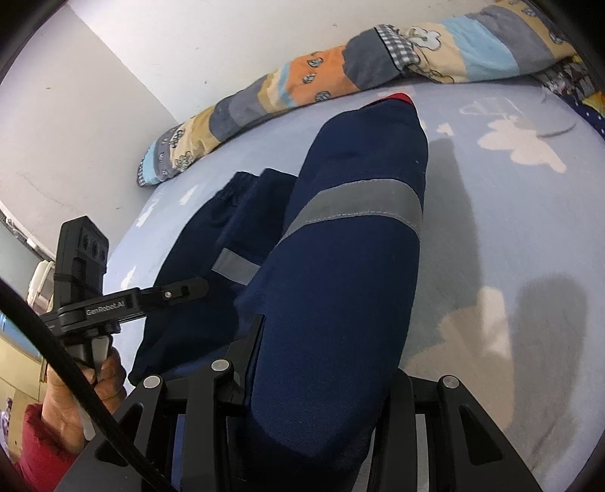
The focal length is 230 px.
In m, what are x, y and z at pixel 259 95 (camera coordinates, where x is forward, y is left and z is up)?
(0.515, 0.110, 0.451)

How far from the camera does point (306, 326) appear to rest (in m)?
0.080

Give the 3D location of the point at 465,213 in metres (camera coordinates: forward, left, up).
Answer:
(0.158, -0.141, 0.039)

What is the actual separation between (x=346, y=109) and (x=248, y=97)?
0.309 meters

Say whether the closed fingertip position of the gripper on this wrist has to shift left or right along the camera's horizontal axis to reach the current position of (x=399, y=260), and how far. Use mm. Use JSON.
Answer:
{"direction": "right", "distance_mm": 42}

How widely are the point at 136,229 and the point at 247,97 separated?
0.638 metres

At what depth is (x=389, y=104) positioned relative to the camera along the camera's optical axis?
158 millimetres

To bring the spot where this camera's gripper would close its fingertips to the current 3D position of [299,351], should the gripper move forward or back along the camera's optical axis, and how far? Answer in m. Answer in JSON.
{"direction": "back", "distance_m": 0.055}

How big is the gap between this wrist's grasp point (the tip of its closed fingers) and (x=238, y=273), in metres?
0.094

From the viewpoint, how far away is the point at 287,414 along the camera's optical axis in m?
0.061

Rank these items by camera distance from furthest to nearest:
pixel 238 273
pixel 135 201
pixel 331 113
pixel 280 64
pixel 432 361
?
pixel 135 201 → pixel 280 64 → pixel 331 113 → pixel 238 273 → pixel 432 361

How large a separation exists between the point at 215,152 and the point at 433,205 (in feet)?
2.421

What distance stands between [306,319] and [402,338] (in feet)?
0.130

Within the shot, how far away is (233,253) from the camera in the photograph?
0.210 metres

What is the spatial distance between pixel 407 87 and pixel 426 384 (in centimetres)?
54.1

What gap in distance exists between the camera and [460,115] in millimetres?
229

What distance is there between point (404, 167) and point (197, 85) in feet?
4.458

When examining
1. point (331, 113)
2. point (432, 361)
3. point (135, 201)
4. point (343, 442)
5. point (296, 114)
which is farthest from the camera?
point (135, 201)

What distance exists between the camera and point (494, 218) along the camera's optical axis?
0.140 meters

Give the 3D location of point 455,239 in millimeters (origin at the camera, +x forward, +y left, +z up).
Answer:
(152, -122, 16)

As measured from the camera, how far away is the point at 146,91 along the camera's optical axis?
0.899m

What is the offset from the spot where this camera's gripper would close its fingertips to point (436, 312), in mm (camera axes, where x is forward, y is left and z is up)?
(4, -91, 1)

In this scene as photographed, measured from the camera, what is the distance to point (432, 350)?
12.1cm

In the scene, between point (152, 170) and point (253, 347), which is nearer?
point (253, 347)

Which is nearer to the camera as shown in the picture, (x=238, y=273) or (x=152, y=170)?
(x=238, y=273)

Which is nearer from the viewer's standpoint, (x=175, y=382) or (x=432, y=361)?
(x=175, y=382)

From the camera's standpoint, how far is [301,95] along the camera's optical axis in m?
0.483
